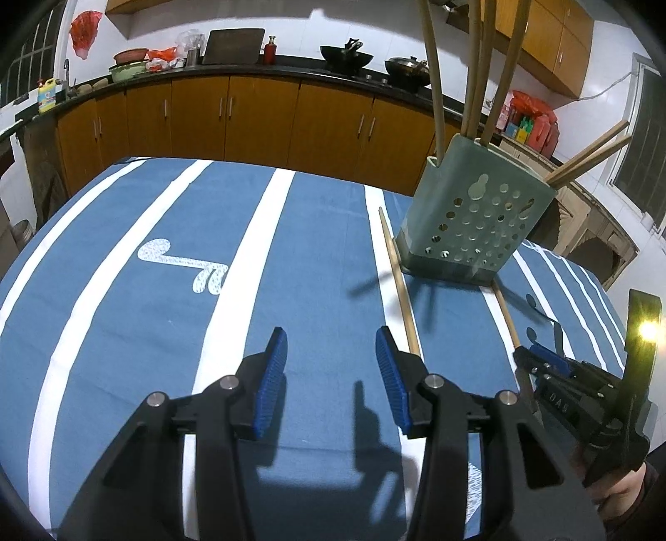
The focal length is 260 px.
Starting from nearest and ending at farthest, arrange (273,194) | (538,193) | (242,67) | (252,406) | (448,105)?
(252,406), (538,193), (273,194), (242,67), (448,105)

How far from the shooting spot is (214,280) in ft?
0.623

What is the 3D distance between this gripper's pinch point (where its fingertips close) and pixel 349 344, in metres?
0.053

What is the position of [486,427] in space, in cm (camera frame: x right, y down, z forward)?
(5.1, 5.1, 6.1)

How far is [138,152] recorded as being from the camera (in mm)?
1178

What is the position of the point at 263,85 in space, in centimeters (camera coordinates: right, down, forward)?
(-34.8, -93.8, 100.6)

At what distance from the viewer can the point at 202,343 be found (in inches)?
5.94

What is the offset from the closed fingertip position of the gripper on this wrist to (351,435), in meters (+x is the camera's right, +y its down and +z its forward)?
(0.012, 0.064, 0.001)

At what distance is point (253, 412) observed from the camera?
6.6 centimetres

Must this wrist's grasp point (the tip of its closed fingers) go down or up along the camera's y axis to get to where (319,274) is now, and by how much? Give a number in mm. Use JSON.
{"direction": "up", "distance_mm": 32}

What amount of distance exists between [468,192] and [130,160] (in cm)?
49.5

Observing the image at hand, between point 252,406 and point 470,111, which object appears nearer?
point 252,406

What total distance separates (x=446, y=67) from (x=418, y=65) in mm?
485

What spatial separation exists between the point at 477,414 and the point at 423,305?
0.163 meters

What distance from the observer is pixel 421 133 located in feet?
3.873

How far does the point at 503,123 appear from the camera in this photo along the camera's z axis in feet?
4.589

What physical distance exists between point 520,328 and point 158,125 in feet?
5.867

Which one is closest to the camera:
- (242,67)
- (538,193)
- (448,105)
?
(538,193)

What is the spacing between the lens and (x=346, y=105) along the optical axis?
109.6 cm

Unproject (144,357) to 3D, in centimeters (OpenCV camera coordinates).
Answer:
(-12.6, 5.7, 13.0)

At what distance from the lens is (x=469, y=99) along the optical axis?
4.94 inches

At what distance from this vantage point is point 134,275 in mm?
170

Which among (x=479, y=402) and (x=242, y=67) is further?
(x=242, y=67)

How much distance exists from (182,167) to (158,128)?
1346mm

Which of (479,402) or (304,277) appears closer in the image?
(479,402)

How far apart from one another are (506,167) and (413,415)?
19.6 centimetres

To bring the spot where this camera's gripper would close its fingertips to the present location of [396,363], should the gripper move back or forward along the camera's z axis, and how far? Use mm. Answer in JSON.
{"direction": "back", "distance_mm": 41}
